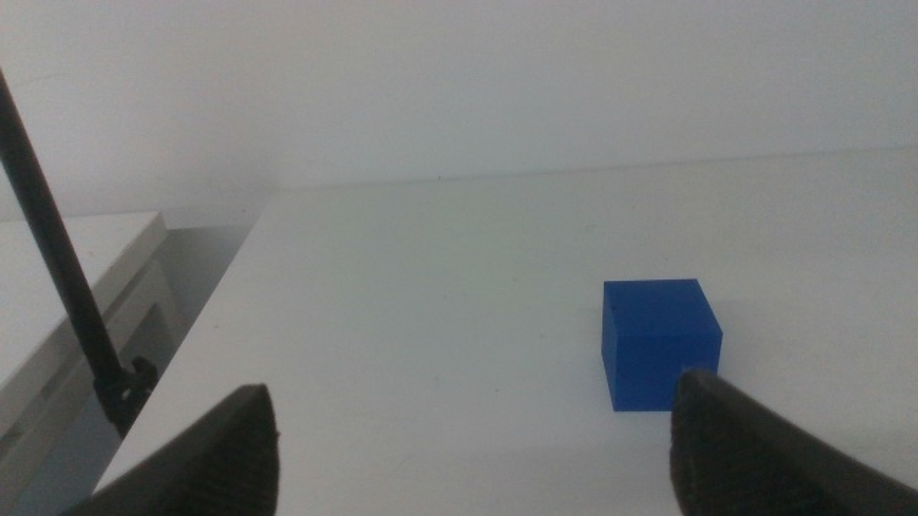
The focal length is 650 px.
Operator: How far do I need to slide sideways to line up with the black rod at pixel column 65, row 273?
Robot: Left 259 millimeters
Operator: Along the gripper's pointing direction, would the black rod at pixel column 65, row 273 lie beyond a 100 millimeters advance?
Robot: Yes
